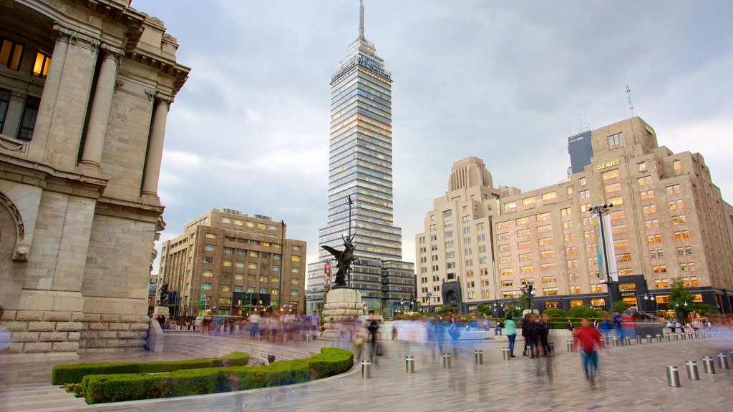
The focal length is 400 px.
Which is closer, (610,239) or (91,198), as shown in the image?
(91,198)

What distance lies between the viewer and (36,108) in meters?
24.2

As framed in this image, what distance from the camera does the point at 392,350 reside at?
74.7 feet

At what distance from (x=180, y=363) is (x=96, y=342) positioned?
1257cm

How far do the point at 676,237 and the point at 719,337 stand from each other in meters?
53.1

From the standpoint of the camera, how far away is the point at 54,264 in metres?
18.9

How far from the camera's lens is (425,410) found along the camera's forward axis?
827cm

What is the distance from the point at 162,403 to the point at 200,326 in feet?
165

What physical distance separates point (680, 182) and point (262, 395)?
90680 millimetres

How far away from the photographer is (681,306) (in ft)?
208

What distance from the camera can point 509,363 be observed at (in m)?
16.5

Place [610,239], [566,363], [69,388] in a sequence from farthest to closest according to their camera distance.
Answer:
[610,239], [566,363], [69,388]

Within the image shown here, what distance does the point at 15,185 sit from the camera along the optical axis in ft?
59.2

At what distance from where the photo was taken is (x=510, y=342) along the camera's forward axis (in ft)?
61.2

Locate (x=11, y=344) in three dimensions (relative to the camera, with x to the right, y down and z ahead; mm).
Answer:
(-14965, 5844, 16828)

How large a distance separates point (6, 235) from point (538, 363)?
77.6ft

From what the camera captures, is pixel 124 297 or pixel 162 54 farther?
pixel 162 54

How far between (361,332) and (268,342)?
616 cm

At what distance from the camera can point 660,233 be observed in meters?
76.3

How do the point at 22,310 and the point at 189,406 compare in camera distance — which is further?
the point at 22,310

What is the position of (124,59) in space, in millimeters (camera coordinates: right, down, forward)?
(-16326, -9941, 26953)

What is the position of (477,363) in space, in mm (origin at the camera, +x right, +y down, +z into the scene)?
(4463, 6340, 16094)

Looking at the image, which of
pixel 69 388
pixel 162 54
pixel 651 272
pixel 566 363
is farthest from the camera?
pixel 651 272
